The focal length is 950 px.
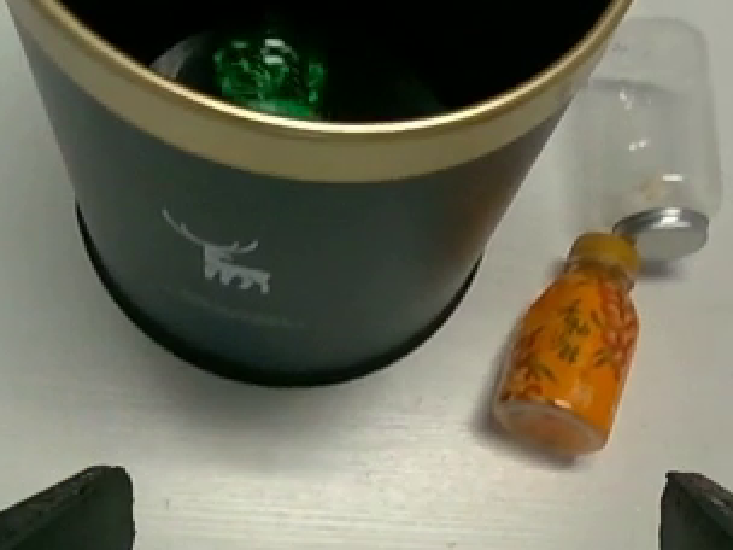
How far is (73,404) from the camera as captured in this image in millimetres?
499

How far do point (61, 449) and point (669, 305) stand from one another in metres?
0.354

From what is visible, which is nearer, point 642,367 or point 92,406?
point 92,406

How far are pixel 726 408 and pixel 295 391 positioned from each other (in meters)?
0.253

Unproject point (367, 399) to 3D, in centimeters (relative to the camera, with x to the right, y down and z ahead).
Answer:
(0.1, 6.9, 51.9)

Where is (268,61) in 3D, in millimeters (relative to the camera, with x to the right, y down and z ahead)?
(-53, -116, 541)

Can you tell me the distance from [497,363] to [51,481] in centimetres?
24.7

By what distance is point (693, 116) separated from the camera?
1.877ft

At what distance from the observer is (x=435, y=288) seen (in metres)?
0.447

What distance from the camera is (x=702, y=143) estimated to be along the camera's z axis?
55.5cm

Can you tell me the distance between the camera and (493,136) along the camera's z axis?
11.63 inches

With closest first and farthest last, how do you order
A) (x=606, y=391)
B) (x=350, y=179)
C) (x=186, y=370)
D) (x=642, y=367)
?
(x=350, y=179) → (x=606, y=391) → (x=186, y=370) → (x=642, y=367)

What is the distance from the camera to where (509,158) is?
32.4cm

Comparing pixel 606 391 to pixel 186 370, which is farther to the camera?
pixel 186 370

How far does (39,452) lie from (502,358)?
0.833 feet

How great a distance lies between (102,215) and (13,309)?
0.136 meters

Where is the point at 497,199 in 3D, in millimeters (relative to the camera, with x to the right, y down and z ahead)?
(51, -28, 369)

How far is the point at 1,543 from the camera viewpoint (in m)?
0.109

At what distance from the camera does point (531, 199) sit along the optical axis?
0.576m

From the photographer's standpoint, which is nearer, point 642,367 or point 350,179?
point 350,179

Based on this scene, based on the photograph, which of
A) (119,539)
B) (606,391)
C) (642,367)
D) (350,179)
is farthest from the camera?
(642,367)

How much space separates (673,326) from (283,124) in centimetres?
35.9

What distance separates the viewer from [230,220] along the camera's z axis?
0.332 m
